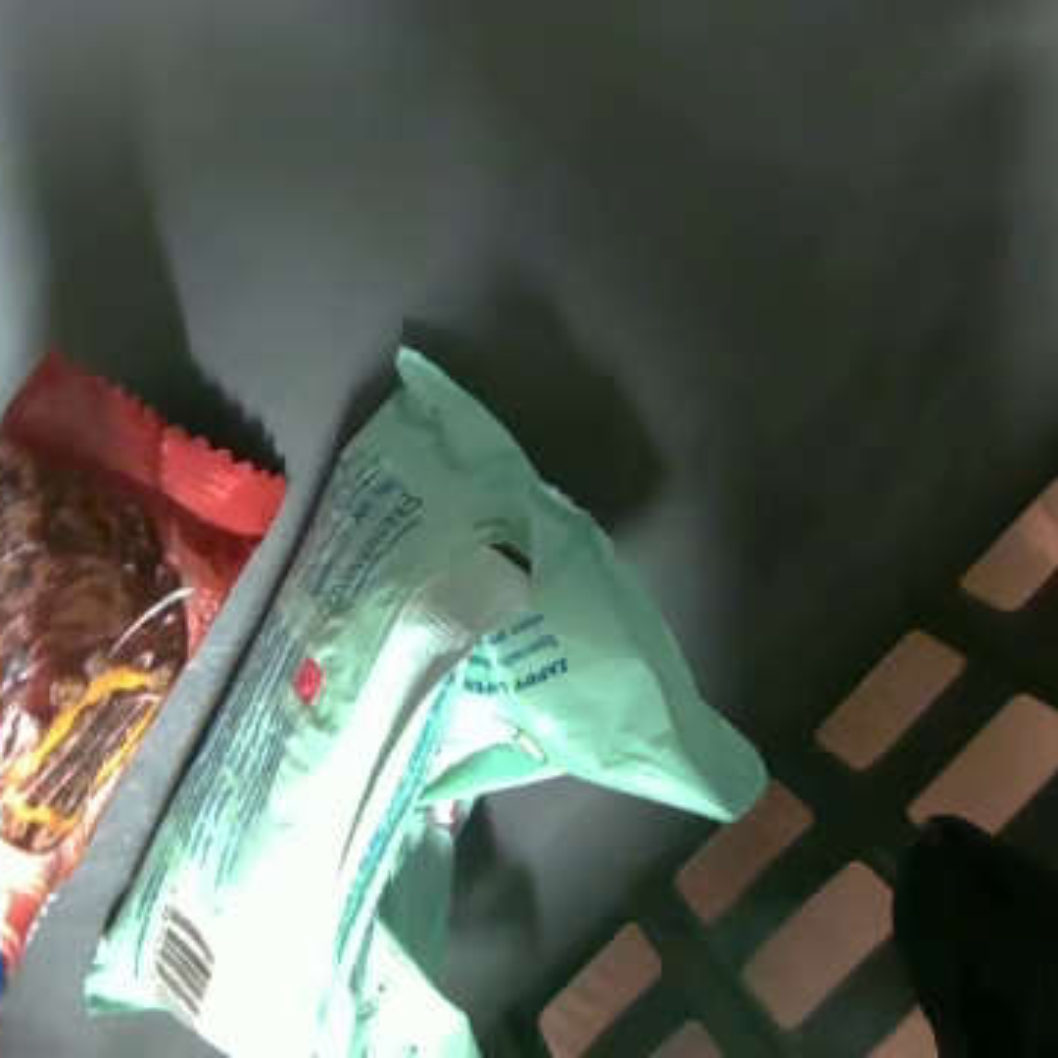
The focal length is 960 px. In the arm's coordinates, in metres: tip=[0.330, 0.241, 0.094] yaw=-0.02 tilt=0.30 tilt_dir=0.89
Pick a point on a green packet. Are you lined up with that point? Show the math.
Green packet: at (456, 677)
Going straight down, the gripper lands at: (383, 742)
Offset right in the picture ≈ 0.009 m
Offset up in the picture ≈ 0.010 m
Picture right, in the arm's axes = (cos(yaw), sin(yaw)) = (cos(-0.02), sin(-0.02)) = (1.000, -0.020)
Picture up, in the arm's axes = (-sin(yaw), cos(yaw)) = (0.020, 1.000)
Move = offset right × picture right + offset up × picture up = 0.009 × (1.000, -0.020) + 0.010 × (0.020, 1.000) = (0.009, 0.010) m
Target = tip + move = (0.330, 0.241) + (0.009, 0.010) = (0.339, 0.251) m
Length of the move = √(0.009² + 0.010²) = 0.013 m
Lined up (within 0.02 m)? 0.013 < 0.02, so yes
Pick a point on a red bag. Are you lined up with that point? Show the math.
Red bag: at (104, 524)
Going straight down, the gripper lands at: (383, 742)
Offset right in the picture ≈ -0.037 m
Offset up in the picture ≈ 0.025 m
Picture right, in the arm's axes = (cos(yaw), sin(yaw)) = (cos(-0.02), sin(-0.02)) = (1.000, -0.020)
Picture up, in the arm's axes = (-sin(yaw), cos(yaw)) = (0.020, 1.000)
Move = offset right × picture right + offset up × picture up = -0.037 × (1.000, -0.020) + 0.025 × (0.020, 1.000) = (-0.036, 0.026) m
Target = tip + move = (0.330, 0.241) + (-0.036, 0.026) = (0.294, 0.267) m
Length of the move = √((-0.036)² + 0.026²) = 0.044 m
Lined up (within 0.02 m)? 0.044 ≥ 0.02, so no
